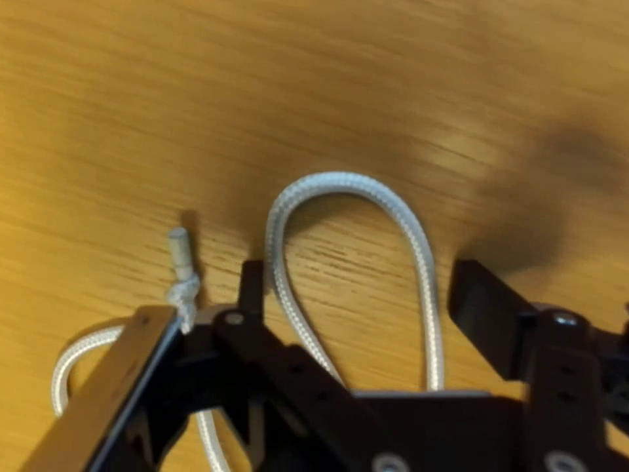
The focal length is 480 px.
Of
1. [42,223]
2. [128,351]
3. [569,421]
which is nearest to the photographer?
[569,421]

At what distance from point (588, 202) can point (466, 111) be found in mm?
48

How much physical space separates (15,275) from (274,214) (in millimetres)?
102

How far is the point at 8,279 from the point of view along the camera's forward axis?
173mm

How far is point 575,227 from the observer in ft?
0.517

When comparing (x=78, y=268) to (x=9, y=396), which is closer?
(x=78, y=268)

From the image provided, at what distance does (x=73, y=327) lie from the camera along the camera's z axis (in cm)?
17.9

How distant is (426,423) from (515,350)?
54 millimetres

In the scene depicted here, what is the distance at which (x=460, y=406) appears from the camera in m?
0.095

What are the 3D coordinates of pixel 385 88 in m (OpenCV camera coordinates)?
(0.021, -0.044, 0.145)

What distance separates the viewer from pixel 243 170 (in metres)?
0.155

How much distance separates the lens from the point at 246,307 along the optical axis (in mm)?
128

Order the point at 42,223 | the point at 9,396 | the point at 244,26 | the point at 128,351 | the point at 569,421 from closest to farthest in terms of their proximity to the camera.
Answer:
1. the point at 569,421
2. the point at 128,351
3. the point at 244,26
4. the point at 42,223
5. the point at 9,396

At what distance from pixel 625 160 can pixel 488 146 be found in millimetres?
40

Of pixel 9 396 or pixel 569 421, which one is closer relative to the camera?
pixel 569 421

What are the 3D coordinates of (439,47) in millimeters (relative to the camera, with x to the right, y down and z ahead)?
(36, -54, 142)

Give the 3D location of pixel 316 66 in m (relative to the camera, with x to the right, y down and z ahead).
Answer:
(0.000, -0.051, 0.144)

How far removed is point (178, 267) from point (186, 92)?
5.9 cm

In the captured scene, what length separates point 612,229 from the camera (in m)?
0.158

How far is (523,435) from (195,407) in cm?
7.3

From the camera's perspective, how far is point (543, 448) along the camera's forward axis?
75 mm

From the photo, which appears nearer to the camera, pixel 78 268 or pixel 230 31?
pixel 230 31

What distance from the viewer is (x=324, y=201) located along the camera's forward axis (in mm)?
158
